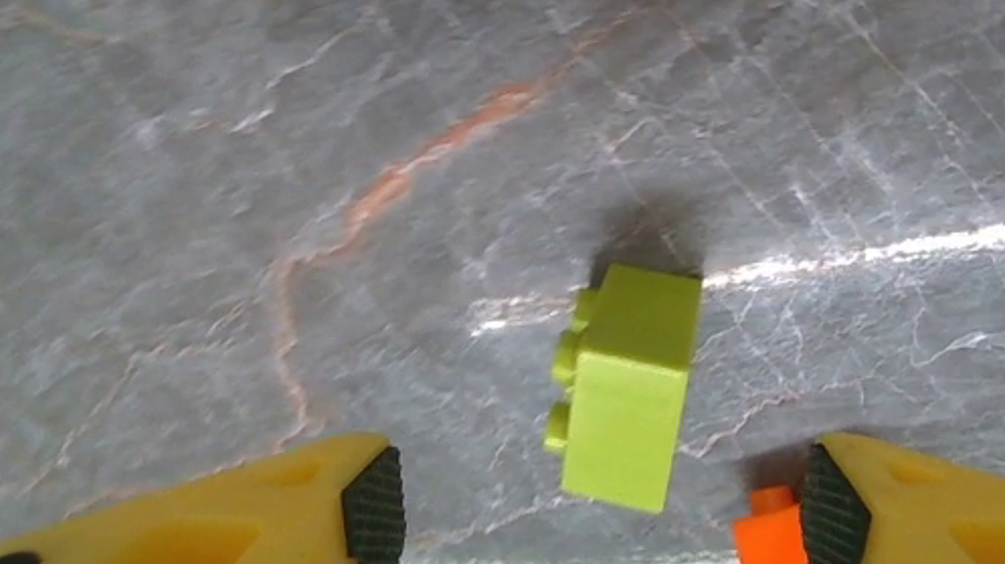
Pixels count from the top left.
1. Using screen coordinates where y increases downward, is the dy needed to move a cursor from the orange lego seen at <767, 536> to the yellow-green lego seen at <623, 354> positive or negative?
negative
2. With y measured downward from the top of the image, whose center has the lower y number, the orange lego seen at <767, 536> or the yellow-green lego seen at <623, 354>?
the yellow-green lego
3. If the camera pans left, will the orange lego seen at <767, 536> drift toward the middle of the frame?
no
